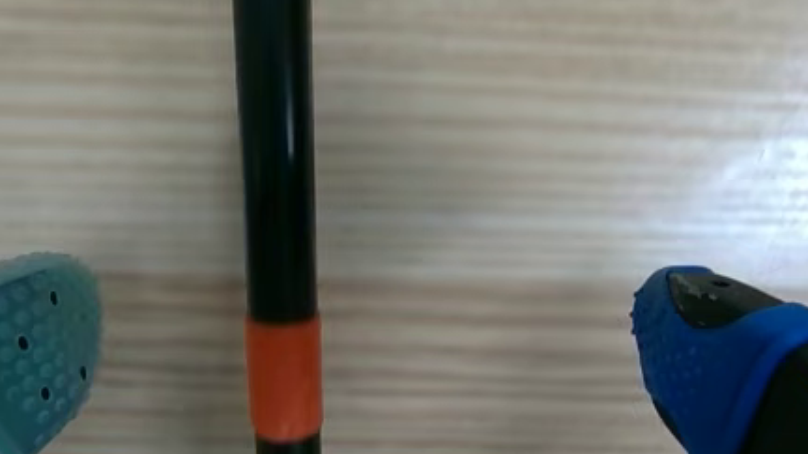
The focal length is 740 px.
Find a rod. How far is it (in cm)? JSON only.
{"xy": [268, 101], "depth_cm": 11.0}
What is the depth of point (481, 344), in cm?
15.9
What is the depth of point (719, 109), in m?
0.144
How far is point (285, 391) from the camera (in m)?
0.126
